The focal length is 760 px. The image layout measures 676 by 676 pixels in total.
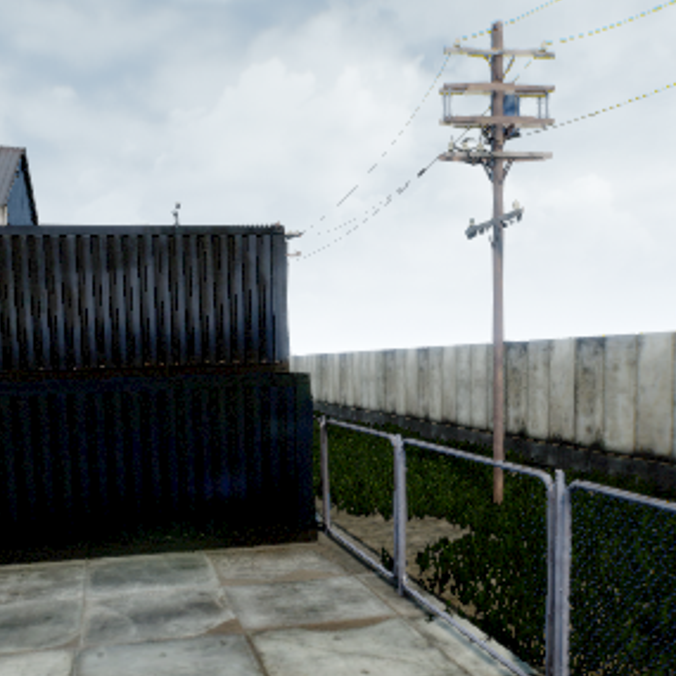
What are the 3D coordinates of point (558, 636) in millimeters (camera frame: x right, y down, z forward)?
(1920, 2655, 6573)

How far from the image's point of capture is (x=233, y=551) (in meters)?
12.6

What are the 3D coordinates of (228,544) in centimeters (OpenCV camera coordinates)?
(-193, 367, 1282)

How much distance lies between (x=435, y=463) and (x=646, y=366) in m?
6.40

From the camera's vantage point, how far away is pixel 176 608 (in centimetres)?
954

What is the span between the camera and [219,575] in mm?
11124

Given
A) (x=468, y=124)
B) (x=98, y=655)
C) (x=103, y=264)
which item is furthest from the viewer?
(x=468, y=124)

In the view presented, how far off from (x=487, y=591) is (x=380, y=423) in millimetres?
25544

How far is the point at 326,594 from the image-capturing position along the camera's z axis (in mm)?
10176

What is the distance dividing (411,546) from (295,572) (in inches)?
121

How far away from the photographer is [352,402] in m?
40.2

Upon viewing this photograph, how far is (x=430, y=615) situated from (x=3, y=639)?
5206 mm

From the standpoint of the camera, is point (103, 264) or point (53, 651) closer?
point (53, 651)

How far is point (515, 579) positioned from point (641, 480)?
8.95m

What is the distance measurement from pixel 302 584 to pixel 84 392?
484 centimetres

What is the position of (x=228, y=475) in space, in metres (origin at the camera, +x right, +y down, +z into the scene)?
(-1.92, 2.45, 12.88)

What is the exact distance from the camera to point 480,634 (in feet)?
28.4

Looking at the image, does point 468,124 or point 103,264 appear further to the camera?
point 468,124

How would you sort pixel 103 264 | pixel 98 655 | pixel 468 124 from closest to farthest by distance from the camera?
pixel 98 655 < pixel 103 264 < pixel 468 124

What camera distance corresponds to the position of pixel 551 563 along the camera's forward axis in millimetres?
6706

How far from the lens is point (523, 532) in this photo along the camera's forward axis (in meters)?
14.0

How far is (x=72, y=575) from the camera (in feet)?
36.5
